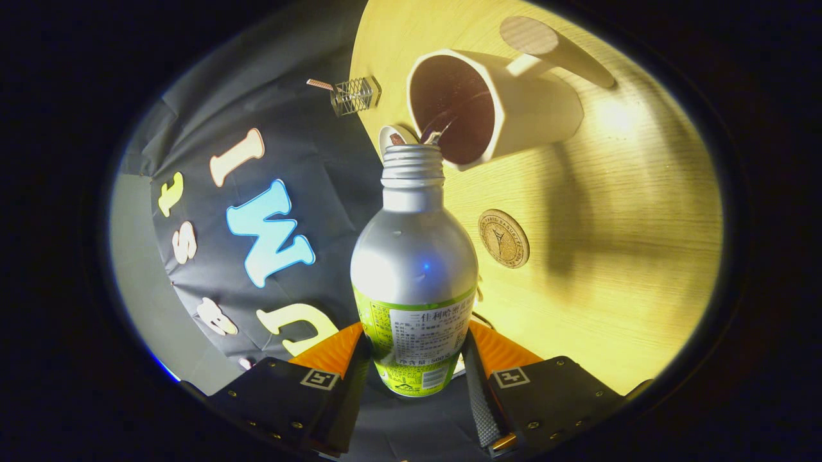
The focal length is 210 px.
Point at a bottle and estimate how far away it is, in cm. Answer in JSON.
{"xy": [414, 269], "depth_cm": 7.9}
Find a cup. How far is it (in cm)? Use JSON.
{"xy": [495, 106], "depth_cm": 7.0}
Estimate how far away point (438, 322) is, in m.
0.087
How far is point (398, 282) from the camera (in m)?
0.080
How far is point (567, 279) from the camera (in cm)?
21.1
